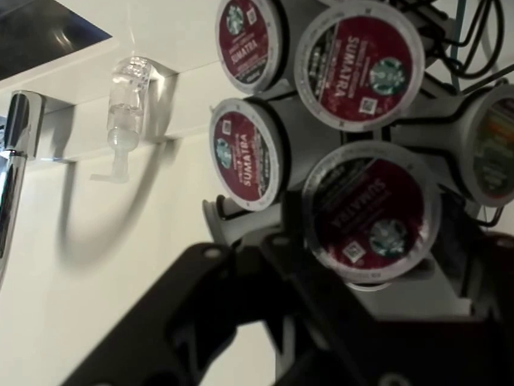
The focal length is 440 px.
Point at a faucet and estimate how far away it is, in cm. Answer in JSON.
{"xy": [6, 211], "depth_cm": 69.6}
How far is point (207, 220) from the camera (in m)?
0.22
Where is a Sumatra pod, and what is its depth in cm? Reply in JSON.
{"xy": [372, 218], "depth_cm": 15.3}
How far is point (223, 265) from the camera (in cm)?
11.2
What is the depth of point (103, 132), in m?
0.73
